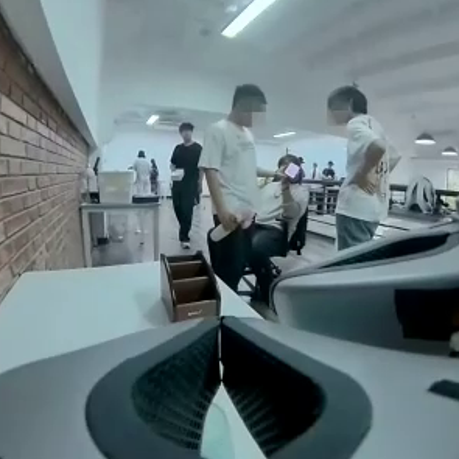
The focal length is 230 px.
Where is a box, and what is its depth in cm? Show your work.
Location: (189, 290)
Edge pixels: (161, 289), (217, 284)
Span in pixels = √((217 - 161)² + (289 - 284)²) = 56 px
Real span ≈ 11.7 cm
Distance from the camera = focal length · real span / span in pixels = 230 · 11.7 / 56 = 48.1 cm
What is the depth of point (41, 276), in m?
0.592
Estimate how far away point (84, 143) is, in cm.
234.7
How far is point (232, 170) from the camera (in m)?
1.352
